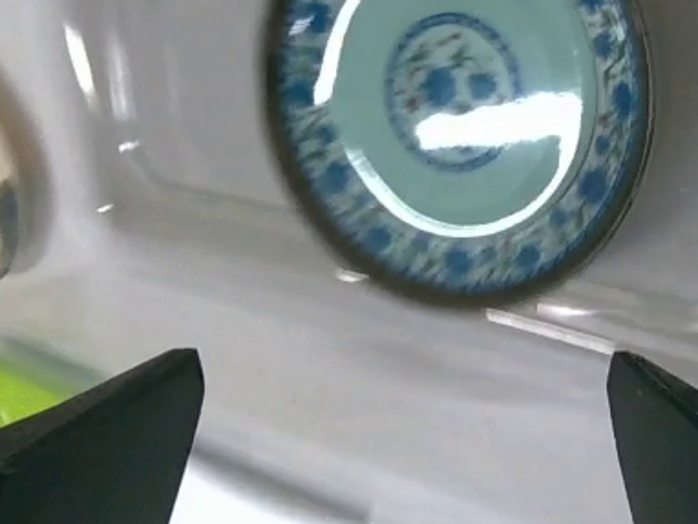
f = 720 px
In the left-right direction, how far is the blue patterned round plate near 459,70 from the fingers?
Right by 1.5 cm
remaining end effector advance to the blue patterned round plate near 459,70?
[A] 12.1 cm
[B] 20.4 cm
A
